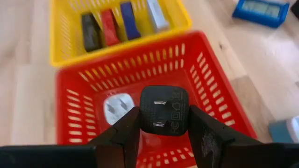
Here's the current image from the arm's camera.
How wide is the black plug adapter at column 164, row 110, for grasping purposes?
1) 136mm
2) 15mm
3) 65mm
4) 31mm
4) 31mm

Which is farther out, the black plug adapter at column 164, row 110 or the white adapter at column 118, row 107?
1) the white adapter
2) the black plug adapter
1) the white adapter

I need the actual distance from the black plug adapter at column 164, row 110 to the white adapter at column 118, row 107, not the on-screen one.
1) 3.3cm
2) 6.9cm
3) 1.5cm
2) 6.9cm

